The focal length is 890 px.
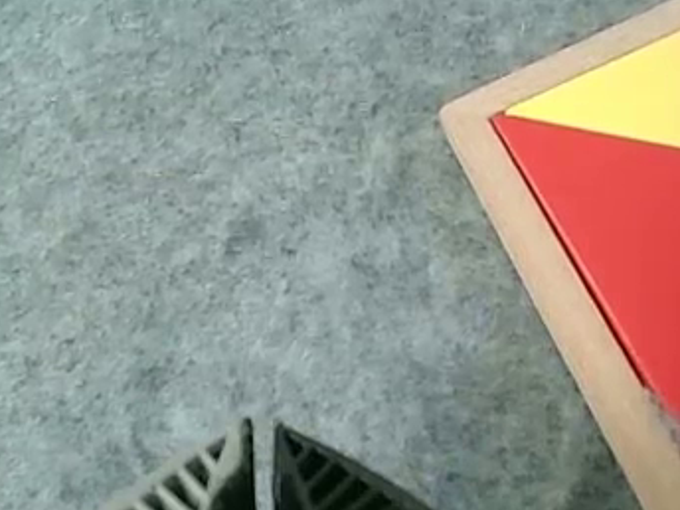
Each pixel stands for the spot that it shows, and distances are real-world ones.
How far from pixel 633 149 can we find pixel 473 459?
3.01 inches

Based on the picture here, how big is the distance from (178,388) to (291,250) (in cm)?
4.4

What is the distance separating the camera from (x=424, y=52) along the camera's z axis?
244 mm

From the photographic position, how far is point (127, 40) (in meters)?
0.284

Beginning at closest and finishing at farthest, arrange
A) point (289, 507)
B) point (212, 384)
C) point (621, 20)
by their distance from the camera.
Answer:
1. point (289, 507)
2. point (212, 384)
3. point (621, 20)

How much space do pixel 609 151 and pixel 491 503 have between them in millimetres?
81

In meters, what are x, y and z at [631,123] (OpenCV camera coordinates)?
(0.065, -0.029, 0.200)

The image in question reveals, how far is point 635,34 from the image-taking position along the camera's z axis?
0.214 meters

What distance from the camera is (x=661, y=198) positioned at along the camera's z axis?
18.8 cm

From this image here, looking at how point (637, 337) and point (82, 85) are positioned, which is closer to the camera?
point (637, 337)

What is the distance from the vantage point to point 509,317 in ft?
0.639

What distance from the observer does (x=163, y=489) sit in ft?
0.363

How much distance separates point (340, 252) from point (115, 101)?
3.83 inches

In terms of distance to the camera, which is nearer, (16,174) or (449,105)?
(449,105)

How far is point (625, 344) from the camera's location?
0.174m

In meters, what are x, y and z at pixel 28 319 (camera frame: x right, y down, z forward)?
(-0.083, 0.017, 0.237)

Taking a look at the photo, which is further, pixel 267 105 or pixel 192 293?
pixel 267 105

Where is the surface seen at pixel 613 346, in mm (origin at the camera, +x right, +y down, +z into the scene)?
(54, 18, 175)

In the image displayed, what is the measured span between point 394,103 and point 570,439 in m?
0.103

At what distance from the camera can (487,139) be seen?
0.691 feet

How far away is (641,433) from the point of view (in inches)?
6.54

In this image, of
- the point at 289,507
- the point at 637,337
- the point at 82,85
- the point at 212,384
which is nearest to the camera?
the point at 289,507

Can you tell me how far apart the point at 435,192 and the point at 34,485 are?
11.9 cm
